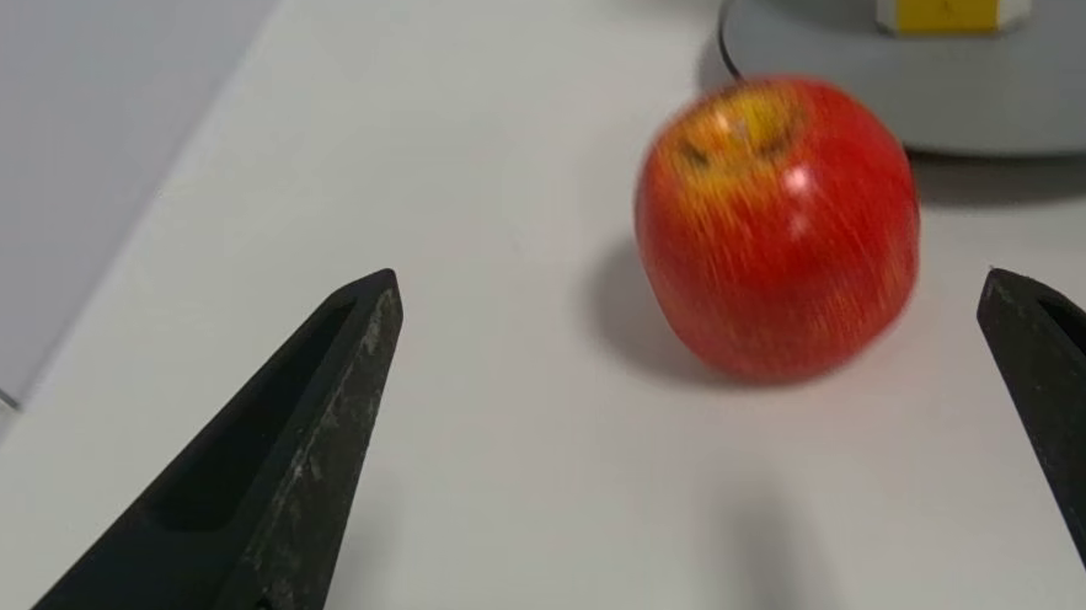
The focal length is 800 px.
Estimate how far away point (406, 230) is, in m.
0.322
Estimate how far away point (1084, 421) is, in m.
0.094
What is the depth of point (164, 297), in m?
0.328
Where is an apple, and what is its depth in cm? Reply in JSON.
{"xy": [776, 187], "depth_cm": 18.8}
